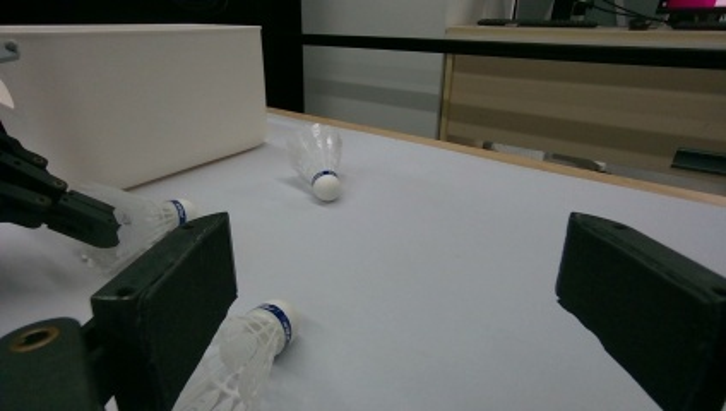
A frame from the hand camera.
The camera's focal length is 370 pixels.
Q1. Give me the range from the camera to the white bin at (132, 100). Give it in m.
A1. About 0.347 meters.

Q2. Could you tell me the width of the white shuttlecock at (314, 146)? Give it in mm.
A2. About 48 millimeters.

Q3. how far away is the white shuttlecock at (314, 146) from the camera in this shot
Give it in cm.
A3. About 36.8 centimeters.

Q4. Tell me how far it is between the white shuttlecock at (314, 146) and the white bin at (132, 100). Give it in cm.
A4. About 17.4 centimeters.

